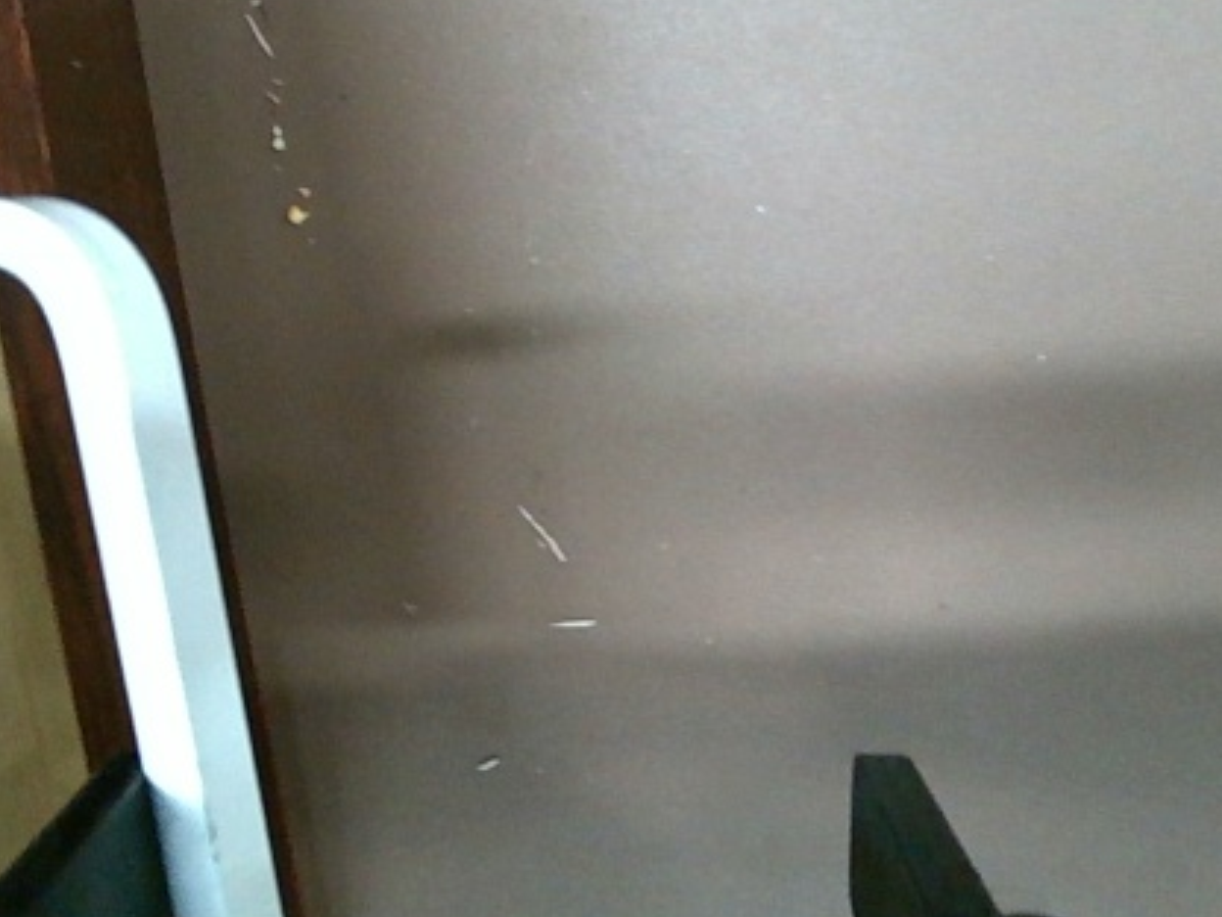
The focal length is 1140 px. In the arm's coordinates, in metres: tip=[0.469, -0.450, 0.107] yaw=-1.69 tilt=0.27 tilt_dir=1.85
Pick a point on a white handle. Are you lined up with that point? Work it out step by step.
White handle: pixel (89, 277)
Spot straight below the gripper: (662, 523)
Offset right in the picture ≈ -0.039 m
Offset up in the picture ≈ 0.077 m
Picture right, in the arm's axes = (cos(yaw), sin(yaw)) = (cos(-1.69), sin(-1.69)) = (-0.119, -0.993)
Picture up, in the arm's axes = (-sin(yaw), cos(yaw)) = (0.993, -0.119)
Move = offset right × picture right + offset up × picture up = -0.039 × (-0.119, -0.993) + 0.077 × (0.993, -0.119) = (0.081, 0.030) m
Goal = tip + move = (0.469, -0.450) + (0.081, 0.030) = (0.550, -0.420) m
Length of the move = √(0.081² + 0.030²) = 0.086 m
Lined up (within 0.02 m)? 0.086 ≥ 0.02, so no
